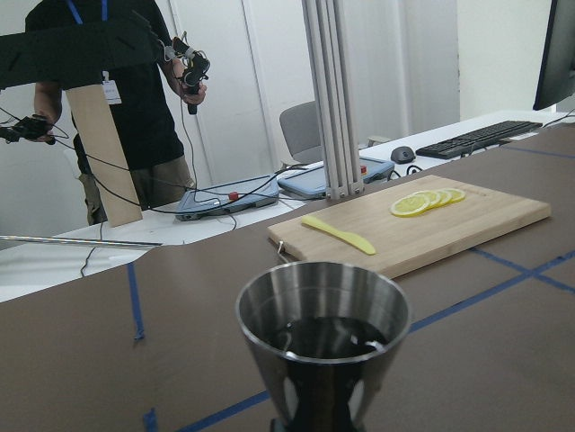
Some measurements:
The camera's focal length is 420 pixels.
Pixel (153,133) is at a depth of 155 cm.
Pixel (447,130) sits 165 cm from the camera.
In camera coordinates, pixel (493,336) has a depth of 37 cm.
